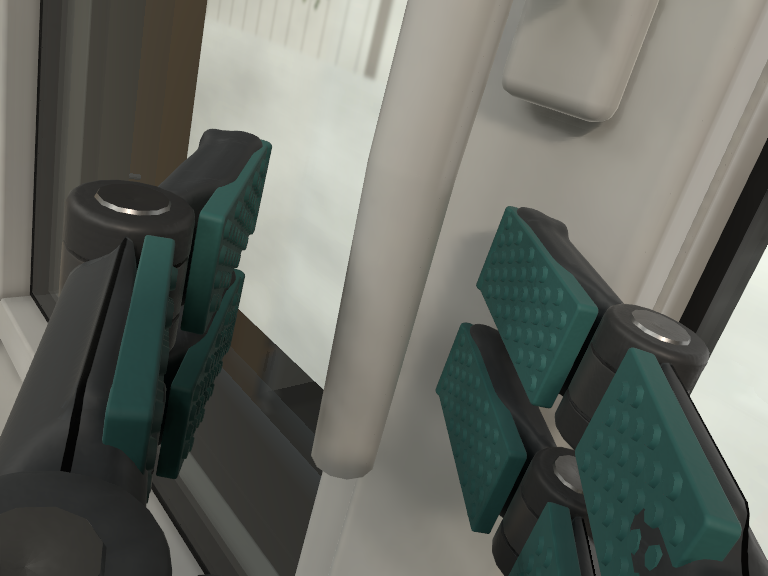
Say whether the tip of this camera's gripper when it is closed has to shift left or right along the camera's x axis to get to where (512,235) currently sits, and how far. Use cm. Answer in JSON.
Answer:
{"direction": "right", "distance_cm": 3.1}

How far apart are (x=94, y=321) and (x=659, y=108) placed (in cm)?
11.3

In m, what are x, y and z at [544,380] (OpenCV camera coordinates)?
(0.026, 0.015, 0.103)

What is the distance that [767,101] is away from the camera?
0.136 meters

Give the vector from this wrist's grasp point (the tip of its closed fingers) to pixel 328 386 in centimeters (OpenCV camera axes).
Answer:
(-0.8, 1.6, 0.7)

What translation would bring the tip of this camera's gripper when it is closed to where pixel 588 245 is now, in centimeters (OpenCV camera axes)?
(5.0, -1.5, 1.2)

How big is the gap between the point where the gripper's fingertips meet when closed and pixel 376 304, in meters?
0.007

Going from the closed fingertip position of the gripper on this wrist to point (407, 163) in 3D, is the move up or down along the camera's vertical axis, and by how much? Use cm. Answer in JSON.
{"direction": "up", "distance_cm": 2.7}

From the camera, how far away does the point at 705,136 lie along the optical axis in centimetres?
12.5

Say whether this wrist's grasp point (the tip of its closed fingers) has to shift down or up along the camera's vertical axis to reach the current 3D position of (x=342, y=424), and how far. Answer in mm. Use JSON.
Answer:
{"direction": "down", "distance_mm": 24}

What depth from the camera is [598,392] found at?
3.74 inches

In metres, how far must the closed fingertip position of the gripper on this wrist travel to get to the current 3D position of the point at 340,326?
0.006

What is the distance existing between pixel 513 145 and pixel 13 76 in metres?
0.595

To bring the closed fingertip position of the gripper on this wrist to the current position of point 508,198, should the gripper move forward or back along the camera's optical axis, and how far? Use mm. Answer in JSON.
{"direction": "forward", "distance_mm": 27}

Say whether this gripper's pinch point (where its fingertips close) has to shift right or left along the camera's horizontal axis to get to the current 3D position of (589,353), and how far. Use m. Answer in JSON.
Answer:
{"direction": "right", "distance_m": 0.036}

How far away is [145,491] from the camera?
5.3 cm

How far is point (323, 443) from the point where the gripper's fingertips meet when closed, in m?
0.033

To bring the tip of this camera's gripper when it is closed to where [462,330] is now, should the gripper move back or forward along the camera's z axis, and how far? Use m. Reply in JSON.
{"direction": "forward", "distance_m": 0.019}

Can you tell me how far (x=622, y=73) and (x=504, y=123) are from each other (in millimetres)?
34

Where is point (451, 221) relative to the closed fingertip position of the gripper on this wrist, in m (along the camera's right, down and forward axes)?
(0.022, -0.023, 0.041)
